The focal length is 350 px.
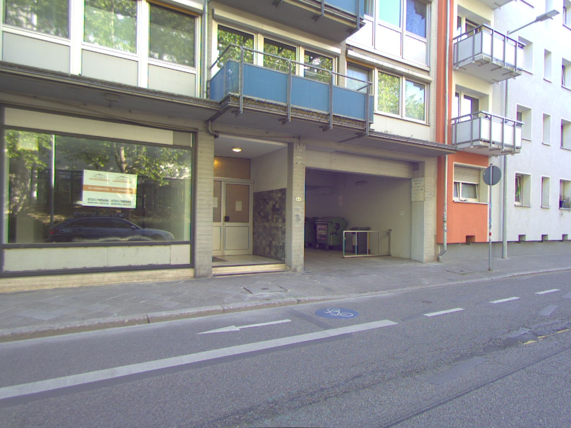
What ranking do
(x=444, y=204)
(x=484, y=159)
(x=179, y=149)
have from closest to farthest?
(x=179, y=149) < (x=444, y=204) < (x=484, y=159)

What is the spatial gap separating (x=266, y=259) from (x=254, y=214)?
1960 millimetres

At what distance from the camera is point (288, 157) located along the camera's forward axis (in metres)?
9.41

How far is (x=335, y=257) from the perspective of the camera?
38.5 feet

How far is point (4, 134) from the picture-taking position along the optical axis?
23.4 ft

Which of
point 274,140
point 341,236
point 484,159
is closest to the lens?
point 274,140

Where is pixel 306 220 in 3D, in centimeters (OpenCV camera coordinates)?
(101, 30, 1653)

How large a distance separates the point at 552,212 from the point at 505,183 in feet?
13.5

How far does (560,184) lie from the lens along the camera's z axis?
56.3ft

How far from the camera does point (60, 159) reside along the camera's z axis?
44.1ft

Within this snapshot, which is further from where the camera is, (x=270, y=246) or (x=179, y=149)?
(x=270, y=246)

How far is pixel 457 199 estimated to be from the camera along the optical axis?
500 inches

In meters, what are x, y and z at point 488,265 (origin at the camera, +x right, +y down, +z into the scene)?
(6.43, 1.58, 11.02)

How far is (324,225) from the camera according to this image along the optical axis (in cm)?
1522

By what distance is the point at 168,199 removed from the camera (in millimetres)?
10141

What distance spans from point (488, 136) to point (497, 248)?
4998 mm

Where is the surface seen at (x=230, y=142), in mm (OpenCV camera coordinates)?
(-1510, -1874, 9615)

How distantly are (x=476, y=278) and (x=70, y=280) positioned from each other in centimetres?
979

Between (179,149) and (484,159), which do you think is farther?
(484,159)

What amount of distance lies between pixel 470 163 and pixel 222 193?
9.28 meters

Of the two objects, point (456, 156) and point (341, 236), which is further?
point (341, 236)

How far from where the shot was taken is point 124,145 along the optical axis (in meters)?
8.18

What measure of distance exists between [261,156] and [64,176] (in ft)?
38.2
